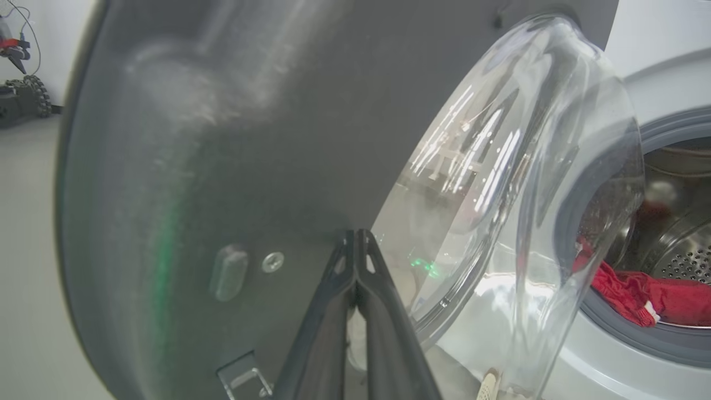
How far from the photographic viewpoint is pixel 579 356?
40.2 cm

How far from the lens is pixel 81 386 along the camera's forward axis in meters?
0.378

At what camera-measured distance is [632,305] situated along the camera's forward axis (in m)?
0.386

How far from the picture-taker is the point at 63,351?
410 mm

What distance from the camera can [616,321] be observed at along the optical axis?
374 mm

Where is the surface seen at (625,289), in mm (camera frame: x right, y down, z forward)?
(426, 149, 399)

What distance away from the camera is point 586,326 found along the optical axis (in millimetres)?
390

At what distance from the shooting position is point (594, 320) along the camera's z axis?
1.258 feet

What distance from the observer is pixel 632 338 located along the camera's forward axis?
0.354m

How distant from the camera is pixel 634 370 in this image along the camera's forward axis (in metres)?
0.358

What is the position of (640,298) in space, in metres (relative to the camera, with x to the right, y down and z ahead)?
(0.441, 0.160, 0.386)

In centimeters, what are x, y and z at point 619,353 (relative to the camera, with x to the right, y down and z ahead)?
(38.9, 23.2, 36.8)
